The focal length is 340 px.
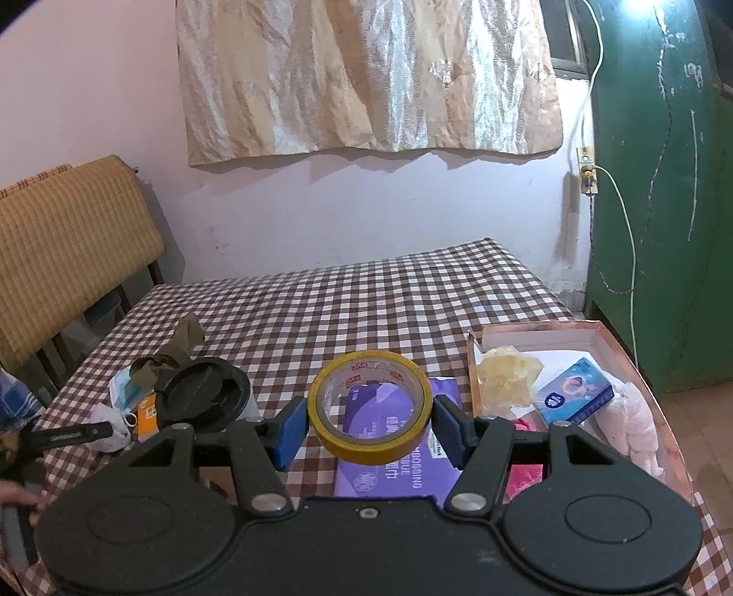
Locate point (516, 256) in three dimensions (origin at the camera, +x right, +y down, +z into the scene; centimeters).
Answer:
(51.7, -21.4, 110.2)

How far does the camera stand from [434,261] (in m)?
0.670

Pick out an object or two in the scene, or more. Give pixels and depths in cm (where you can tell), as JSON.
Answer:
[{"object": "pink-rimmed tray", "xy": [602, 345], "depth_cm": 35.8}, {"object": "white towel", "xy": [637, 421], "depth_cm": 22.3}, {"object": "green door", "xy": [664, 183]}, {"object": "yellow cloth", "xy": [506, 375], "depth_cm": 30.1}, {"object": "purple tissue pack", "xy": [390, 481], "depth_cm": 20.0}, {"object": "yellow tape roll", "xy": [370, 405], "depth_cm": 26.6}]

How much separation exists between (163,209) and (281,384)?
3.615 feet

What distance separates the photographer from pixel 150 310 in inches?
25.00

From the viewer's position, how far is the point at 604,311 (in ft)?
3.143

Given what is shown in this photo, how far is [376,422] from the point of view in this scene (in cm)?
25.1

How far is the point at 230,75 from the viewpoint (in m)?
0.817

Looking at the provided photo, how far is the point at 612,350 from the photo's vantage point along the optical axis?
336 mm

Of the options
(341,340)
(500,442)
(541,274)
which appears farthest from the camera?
(541,274)

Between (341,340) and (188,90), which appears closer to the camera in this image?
(341,340)

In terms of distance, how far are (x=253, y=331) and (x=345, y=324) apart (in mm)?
149

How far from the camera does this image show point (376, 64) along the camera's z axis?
2.599 feet

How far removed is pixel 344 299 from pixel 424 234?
62.7 cm

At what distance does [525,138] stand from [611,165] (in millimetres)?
296

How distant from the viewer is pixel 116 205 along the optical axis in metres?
0.836

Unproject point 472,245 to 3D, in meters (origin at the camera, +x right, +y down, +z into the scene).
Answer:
(0.223, -0.155, 0.704)

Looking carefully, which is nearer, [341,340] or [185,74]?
[341,340]
